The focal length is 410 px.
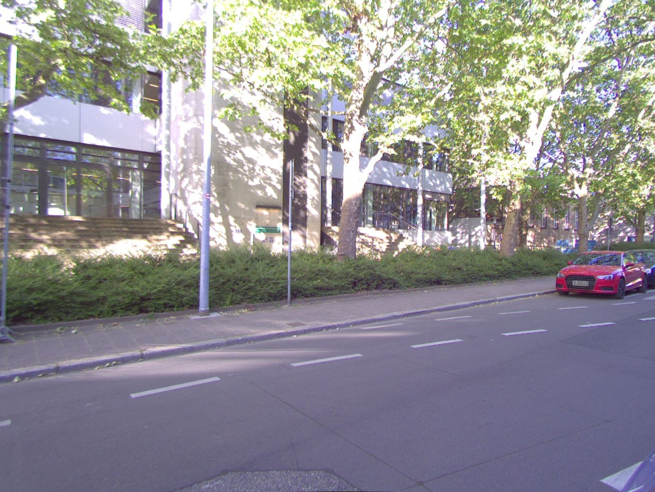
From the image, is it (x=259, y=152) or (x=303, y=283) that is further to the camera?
(x=259, y=152)

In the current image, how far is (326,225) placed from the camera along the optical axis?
21151 mm

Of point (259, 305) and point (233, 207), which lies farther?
point (233, 207)

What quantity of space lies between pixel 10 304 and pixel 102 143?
46.3ft

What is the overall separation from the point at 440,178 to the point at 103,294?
29.7 meters

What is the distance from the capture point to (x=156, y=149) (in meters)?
19.7

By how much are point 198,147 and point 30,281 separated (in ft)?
35.5

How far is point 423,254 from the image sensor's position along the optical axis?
14103mm

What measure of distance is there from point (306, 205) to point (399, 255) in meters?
6.71

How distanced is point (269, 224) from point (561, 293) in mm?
11730

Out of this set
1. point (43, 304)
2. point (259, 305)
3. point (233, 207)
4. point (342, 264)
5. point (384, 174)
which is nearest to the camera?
point (43, 304)

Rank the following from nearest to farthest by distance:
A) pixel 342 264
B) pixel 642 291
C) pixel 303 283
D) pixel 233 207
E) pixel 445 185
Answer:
pixel 303 283, pixel 342 264, pixel 642 291, pixel 233 207, pixel 445 185

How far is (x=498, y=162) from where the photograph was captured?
1488cm

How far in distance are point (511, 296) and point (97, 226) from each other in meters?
13.8

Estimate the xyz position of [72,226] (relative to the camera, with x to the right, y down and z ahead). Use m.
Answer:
(-8.48, -0.65, 13.95)

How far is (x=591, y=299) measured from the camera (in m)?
11.1

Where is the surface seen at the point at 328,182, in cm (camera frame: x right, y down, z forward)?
(9, -324, 2144)

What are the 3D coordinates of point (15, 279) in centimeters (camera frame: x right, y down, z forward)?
(-515, 52, 695)

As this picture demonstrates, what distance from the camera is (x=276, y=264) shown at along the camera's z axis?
33.1ft

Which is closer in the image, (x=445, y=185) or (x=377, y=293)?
(x=377, y=293)

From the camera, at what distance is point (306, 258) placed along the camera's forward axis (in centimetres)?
1165

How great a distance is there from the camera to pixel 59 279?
734cm

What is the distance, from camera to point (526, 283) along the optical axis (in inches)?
575
